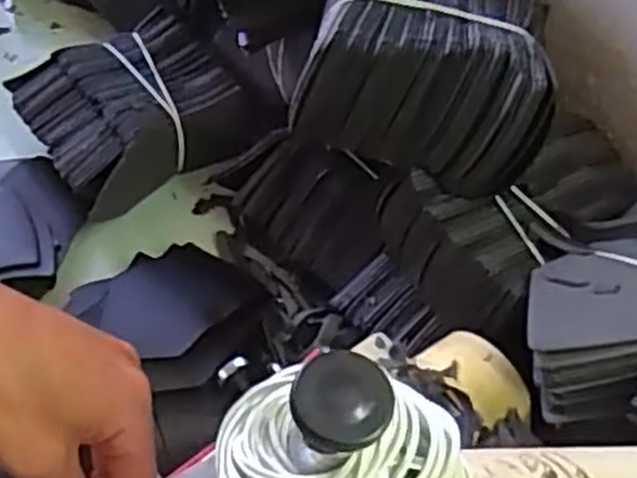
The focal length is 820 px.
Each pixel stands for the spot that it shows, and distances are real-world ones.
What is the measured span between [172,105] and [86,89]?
0.218 ft

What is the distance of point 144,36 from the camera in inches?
25.23

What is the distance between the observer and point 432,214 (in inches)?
18.89

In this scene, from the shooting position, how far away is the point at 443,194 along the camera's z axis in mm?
487

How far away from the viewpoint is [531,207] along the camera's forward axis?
48.6 centimetres

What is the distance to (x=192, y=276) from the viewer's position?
58.4cm

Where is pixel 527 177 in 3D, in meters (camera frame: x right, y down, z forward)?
(0.116, -0.034, 0.498)

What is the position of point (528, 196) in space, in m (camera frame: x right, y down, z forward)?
(0.115, -0.022, 0.490)

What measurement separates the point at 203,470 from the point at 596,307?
0.206 meters

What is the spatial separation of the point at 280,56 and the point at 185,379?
237mm

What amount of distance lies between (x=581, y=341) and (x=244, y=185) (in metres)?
0.284

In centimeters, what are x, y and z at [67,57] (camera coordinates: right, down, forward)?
(-19.2, -13.8, 61.8)

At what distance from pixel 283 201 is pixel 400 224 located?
0.403 feet

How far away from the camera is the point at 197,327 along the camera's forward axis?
21.32 inches

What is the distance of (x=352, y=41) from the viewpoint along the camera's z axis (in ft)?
1.470

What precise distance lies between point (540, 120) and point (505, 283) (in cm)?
8.6

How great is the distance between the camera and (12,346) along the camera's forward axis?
0.302m

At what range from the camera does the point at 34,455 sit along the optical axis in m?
0.300
